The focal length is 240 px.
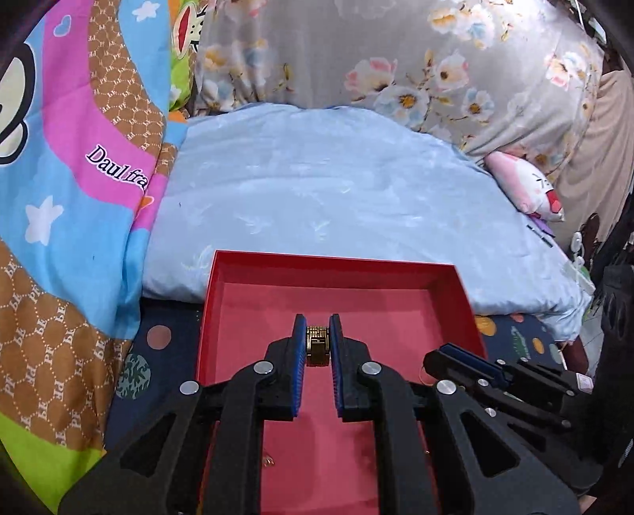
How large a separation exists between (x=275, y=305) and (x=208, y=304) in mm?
71

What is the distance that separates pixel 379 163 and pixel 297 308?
485 mm

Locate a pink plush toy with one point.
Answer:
[527, 190]

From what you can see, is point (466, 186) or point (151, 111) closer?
point (151, 111)

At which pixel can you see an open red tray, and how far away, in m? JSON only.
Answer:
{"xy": [333, 263], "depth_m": 0.213}

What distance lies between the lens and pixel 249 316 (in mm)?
209

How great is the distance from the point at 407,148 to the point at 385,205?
0.474 meters

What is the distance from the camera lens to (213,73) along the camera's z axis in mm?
641

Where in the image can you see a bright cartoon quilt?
(71, 206)

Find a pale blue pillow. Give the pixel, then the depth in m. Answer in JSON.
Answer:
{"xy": [337, 190], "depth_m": 0.405}

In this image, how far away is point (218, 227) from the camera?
0.277 meters

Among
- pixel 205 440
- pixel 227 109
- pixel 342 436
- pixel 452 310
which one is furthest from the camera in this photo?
pixel 227 109

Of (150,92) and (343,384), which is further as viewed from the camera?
(150,92)

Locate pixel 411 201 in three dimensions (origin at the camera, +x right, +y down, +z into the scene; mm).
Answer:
(185, -108, 443)

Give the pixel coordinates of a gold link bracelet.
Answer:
(317,344)

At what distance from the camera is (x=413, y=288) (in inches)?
10.40

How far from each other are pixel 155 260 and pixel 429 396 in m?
0.266

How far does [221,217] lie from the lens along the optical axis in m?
0.291

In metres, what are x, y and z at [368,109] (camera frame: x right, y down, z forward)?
(0.201, -0.582, 0.817)

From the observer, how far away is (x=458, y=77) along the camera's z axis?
63.2 cm

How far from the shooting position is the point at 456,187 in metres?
0.620

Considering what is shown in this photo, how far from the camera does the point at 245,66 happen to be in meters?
0.651
